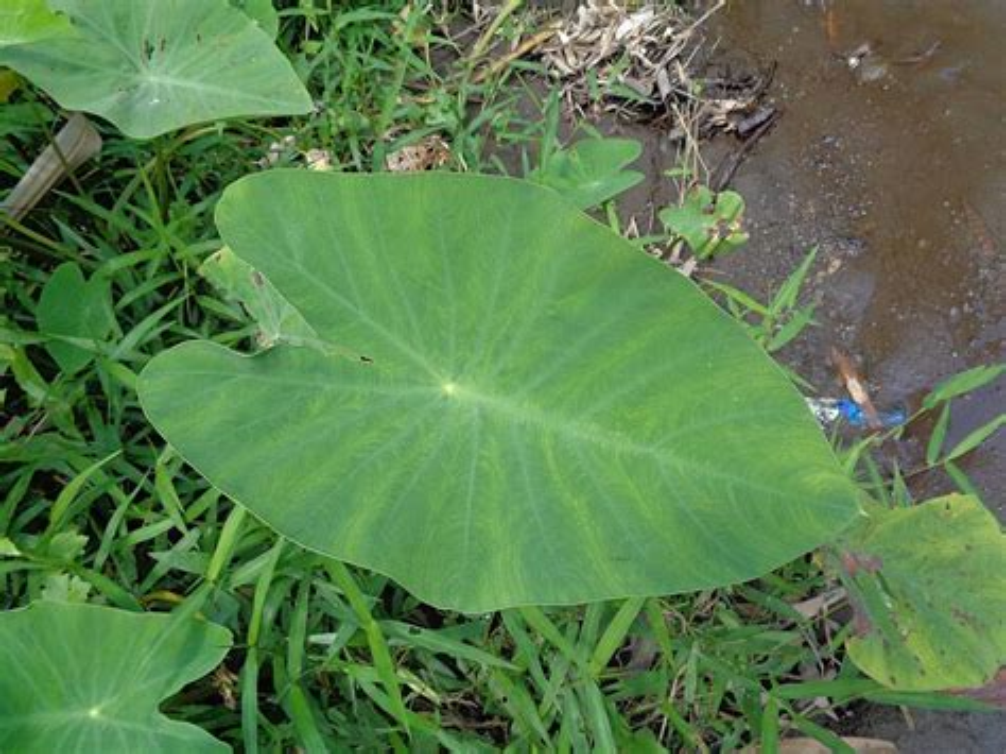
Prompt: i need the depth for the plastic debris near [852, 413]
(in cm)
Response: 100.4

